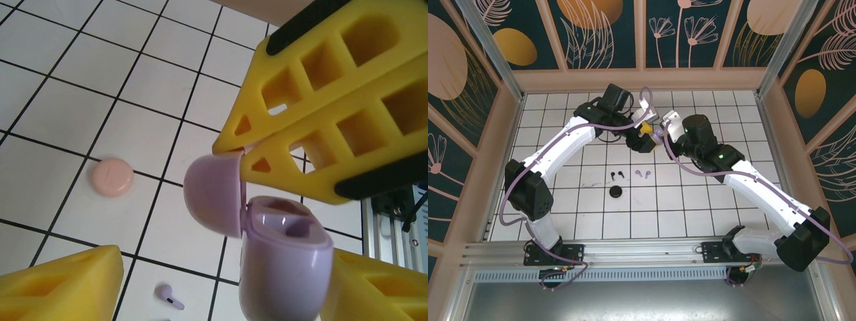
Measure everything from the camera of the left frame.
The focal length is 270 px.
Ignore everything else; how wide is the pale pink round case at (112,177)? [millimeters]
50 millimeters
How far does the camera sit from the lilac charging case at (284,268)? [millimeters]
56 millimeters
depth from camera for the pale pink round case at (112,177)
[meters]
0.315 meters
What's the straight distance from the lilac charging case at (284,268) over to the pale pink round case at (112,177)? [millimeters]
292 millimeters
